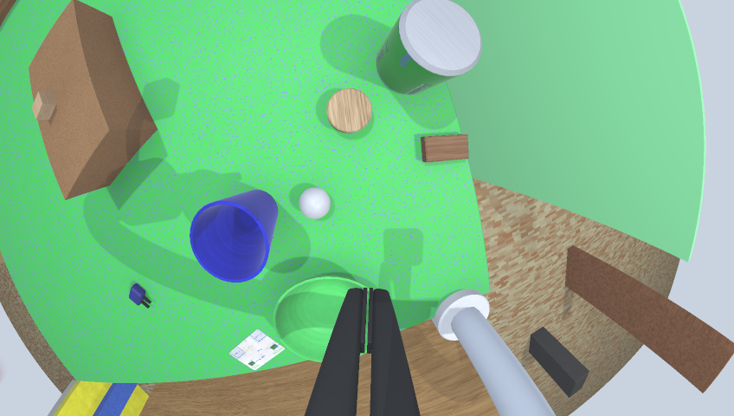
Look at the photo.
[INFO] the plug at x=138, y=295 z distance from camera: 27.7 centimetres
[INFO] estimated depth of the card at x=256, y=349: 34.4 centimetres
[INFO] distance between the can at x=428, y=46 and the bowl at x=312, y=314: 33.6 centimetres
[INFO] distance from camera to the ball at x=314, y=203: 26.8 centimetres
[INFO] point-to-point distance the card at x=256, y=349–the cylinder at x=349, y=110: 36.4 centimetres
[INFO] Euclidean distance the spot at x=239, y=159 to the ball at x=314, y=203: 10.6 centimetres
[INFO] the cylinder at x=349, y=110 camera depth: 26.0 centimetres
